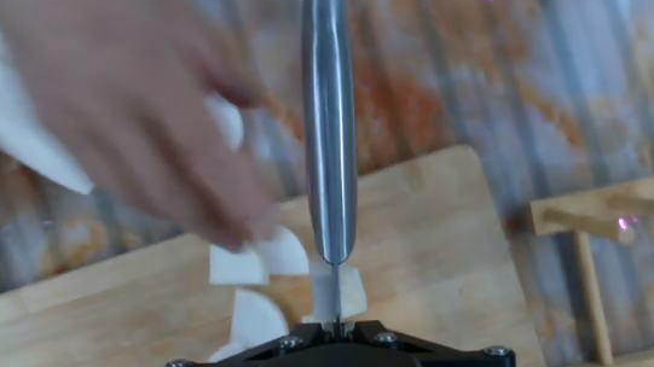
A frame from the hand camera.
### depth of the surface at (291, 268)
I need it in mm. Number only.
344

### I need the actual distance from the surface at (29, 339) to the surface at (250, 328), not the on-screen one. I need it in mm. Number only.
143

### what depth is the surface at (562, 263) at
I need it in mm. Number only.
363

### In the actual world, the surface at (291, 268) is how far from the surface at (497, 150), in mm? Number only.
157

